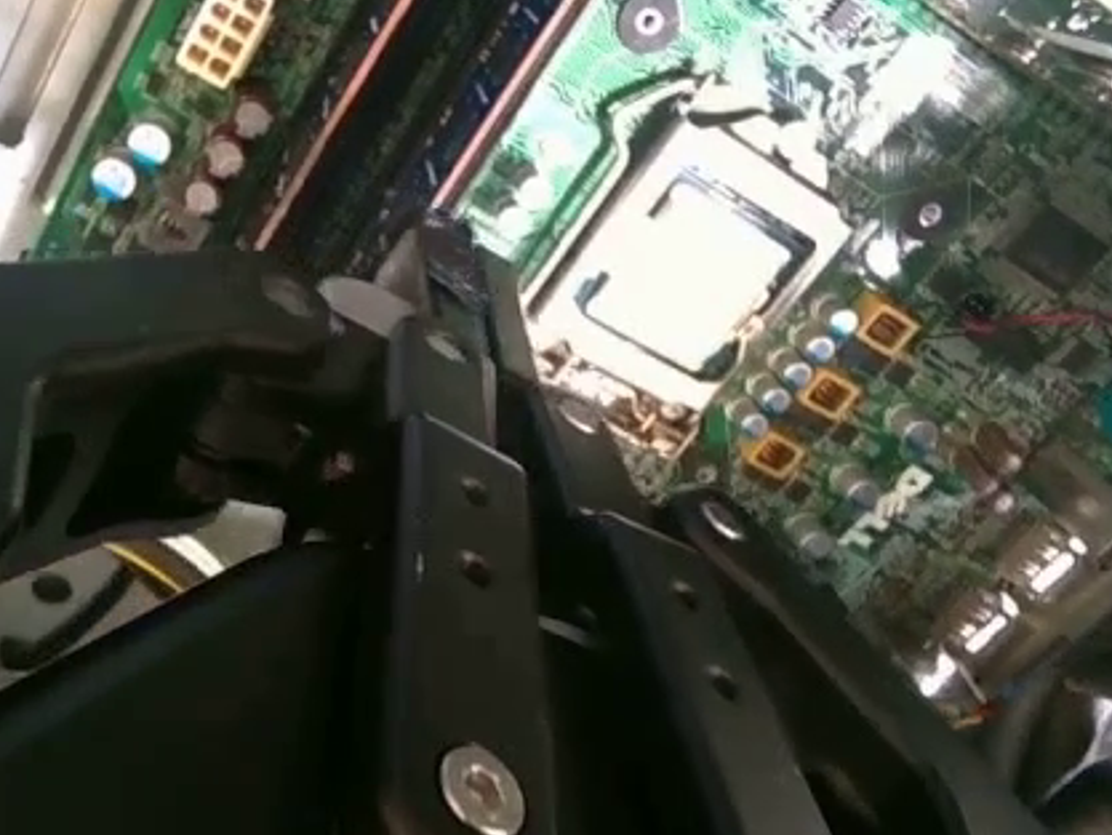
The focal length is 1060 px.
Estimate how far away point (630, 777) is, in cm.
7.8
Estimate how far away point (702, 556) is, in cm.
10.0
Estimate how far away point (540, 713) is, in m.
0.071
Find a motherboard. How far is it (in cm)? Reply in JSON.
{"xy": [870, 270], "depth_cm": 22.3}
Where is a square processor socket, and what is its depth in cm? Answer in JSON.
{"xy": [710, 236], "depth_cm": 21.3}
